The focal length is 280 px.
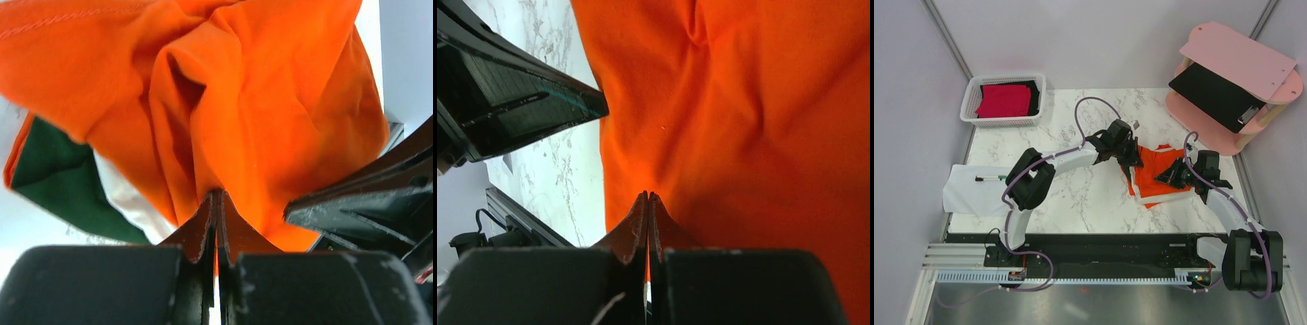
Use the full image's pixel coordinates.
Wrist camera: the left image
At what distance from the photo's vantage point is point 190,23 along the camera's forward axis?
14.1cm

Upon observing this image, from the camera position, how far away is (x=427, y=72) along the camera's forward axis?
1.468 feet

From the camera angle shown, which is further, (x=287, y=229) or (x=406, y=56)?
(x=406, y=56)

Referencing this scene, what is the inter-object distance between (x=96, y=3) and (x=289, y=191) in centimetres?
16.2

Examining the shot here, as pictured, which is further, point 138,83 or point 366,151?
point 366,151

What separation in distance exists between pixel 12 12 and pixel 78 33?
2.0 cm

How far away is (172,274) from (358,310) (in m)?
0.02

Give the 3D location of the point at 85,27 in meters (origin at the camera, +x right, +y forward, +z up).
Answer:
(-0.051, 0.108, 0.053)

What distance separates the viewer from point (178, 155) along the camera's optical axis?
5.57 inches

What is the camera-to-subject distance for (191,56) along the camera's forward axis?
12.3 cm

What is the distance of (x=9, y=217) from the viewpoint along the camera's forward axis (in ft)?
0.52

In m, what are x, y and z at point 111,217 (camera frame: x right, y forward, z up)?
(-0.062, 0.165, -0.033)

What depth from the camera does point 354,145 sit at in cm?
21.4

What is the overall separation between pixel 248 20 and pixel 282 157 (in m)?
0.09

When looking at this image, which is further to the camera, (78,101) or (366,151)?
(366,151)

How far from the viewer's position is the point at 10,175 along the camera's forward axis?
149 mm

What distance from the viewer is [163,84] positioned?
0.417 feet

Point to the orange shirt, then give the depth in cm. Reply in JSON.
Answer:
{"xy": [272, 98], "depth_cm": 17.9}
